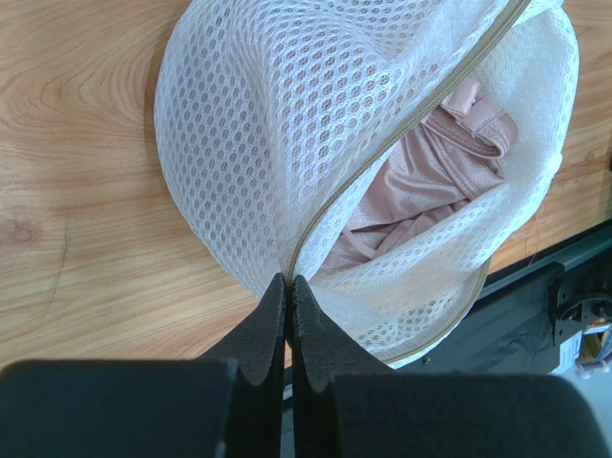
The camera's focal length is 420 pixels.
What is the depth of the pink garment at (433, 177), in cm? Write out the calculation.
True span ≈ 11.5 cm
Edges: (334, 269), (505, 111)
Span in the image = √((505 - 334)² + (269 - 111)²) = 233 px
Depth = focal length · true span / span in the image = 420 · 11.5 / 233 = 20.7 cm
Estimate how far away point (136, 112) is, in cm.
18.1
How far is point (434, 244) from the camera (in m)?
0.195
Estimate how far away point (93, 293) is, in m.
0.187
